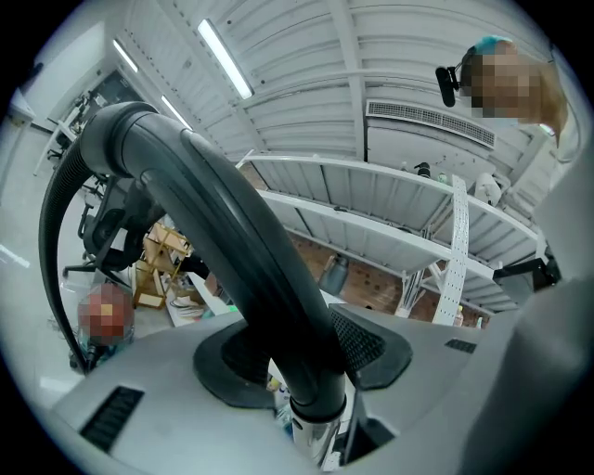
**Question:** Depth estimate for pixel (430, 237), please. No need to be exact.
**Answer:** 98 cm

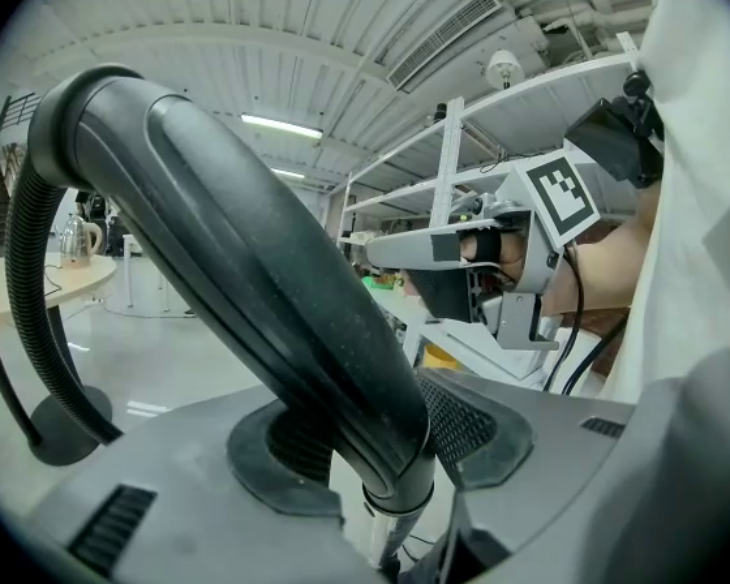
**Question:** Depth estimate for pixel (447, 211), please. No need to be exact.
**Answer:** 95 cm

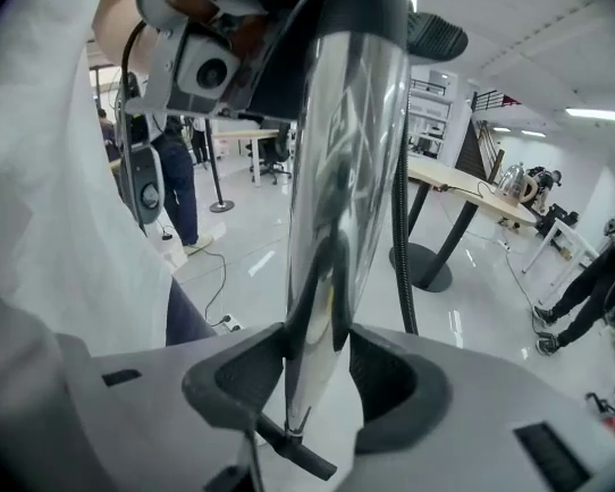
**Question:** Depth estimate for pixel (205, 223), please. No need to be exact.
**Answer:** 165 cm

